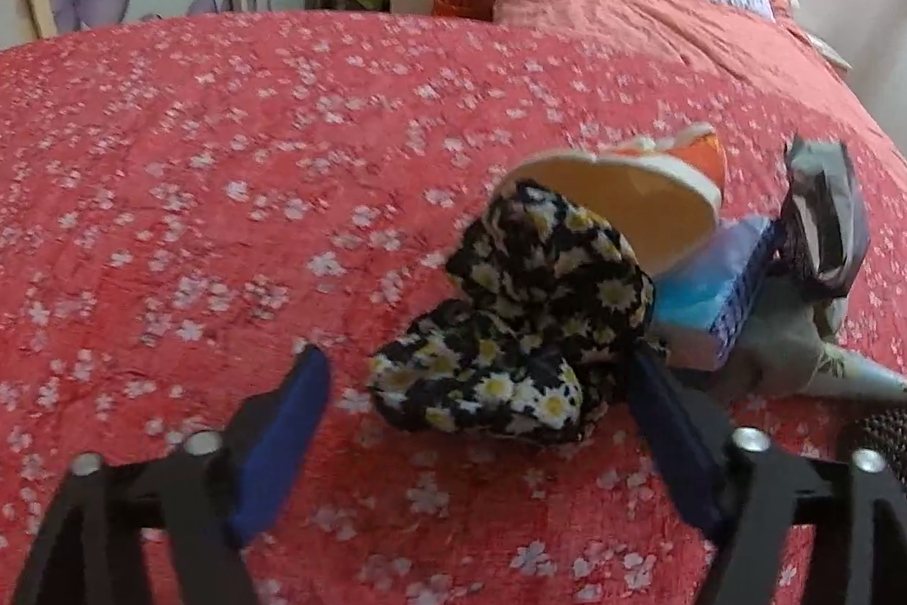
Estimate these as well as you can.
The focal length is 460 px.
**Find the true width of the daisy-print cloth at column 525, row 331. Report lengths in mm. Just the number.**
56

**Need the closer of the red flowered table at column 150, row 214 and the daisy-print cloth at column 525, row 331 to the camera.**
daisy-print cloth

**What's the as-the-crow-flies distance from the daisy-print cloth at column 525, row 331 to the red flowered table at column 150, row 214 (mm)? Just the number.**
170

